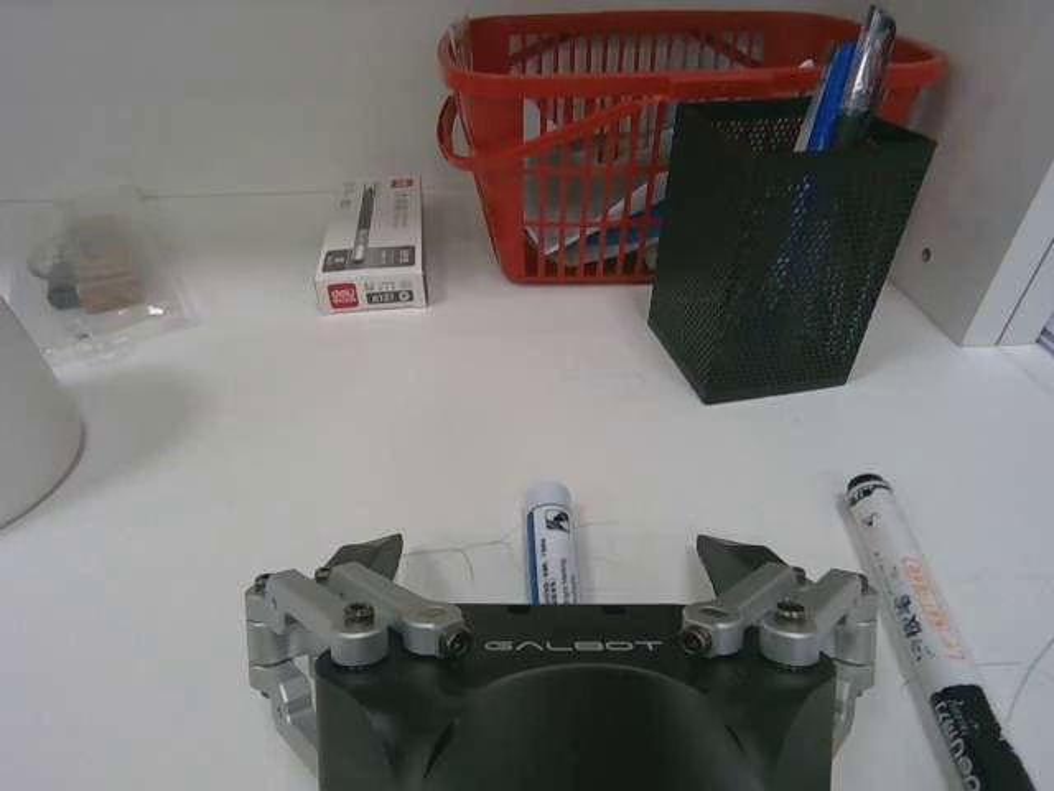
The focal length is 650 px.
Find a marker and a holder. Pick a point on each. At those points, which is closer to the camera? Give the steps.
Marker: at (913, 594), depth ~ 19.3 cm
Holder: at (784, 246), depth ~ 24.2 cm
Depths: 19.3 < 24.2
Closer: marker
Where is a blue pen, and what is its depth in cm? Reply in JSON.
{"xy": [827, 99], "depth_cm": 25.9}
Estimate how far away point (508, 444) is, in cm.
26.7
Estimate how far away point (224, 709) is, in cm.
18.2
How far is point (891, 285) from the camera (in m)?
0.365
